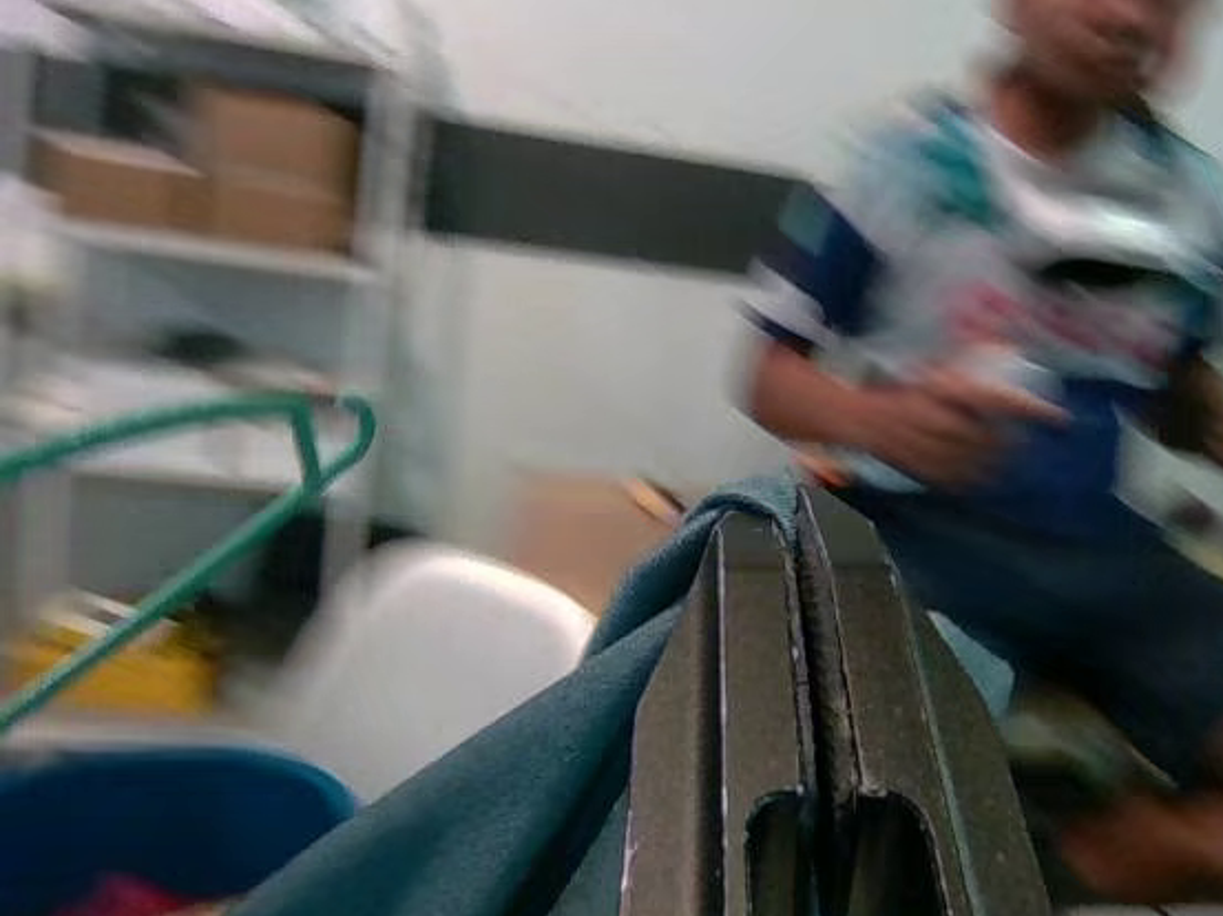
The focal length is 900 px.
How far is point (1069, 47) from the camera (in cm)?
81.3
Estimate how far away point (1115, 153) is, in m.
0.870
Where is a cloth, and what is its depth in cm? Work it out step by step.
Location: (956, 246)
Opposite edges: (848, 182), (1167, 376)
Apparent size = √((1167 - 848)² + (376 - 182)²) = 373 px
Physical size ≈ 37.3 cm
Depth = focal length × physical size / apparent size = 900 × 37.3 / 373 = 90.0 cm
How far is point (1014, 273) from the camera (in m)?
0.853
